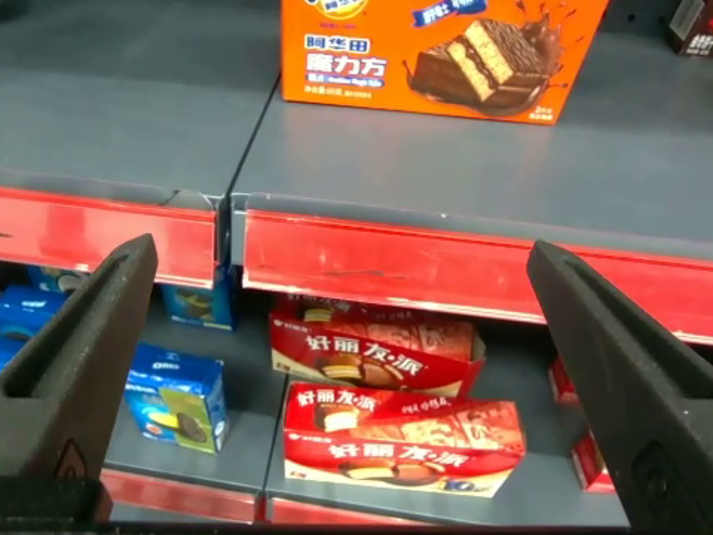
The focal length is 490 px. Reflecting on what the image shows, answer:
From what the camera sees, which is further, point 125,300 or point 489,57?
point 489,57

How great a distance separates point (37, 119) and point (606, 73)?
356 mm

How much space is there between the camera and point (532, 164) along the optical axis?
0.819 ft

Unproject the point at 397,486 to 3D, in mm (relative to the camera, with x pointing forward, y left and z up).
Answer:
(491, -40, -222)

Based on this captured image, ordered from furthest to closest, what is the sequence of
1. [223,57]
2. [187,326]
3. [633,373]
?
1. [187,326]
2. [223,57]
3. [633,373]

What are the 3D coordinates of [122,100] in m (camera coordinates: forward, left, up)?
(0.270, 0.137, 0.098)

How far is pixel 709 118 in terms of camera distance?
0.30m

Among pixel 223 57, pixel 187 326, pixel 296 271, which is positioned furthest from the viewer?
pixel 187 326

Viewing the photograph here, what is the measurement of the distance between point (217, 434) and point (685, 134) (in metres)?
0.45

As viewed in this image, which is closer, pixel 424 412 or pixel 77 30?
pixel 77 30

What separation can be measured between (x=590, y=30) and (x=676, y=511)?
23.4cm

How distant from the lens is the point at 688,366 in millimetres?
85

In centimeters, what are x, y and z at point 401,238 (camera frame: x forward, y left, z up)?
(21.0, -1.9, 1.2)

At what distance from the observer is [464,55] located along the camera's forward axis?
0.832 ft

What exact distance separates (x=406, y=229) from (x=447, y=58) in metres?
0.11

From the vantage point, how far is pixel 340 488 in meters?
0.49

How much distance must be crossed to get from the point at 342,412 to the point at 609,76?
1.092 feet

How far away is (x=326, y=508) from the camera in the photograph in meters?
0.48

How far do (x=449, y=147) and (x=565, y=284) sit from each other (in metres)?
0.16

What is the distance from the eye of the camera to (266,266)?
0.706 ft

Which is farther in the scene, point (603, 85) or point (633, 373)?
point (603, 85)

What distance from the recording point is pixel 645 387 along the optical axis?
8.3 centimetres

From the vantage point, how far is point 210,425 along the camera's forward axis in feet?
1.51
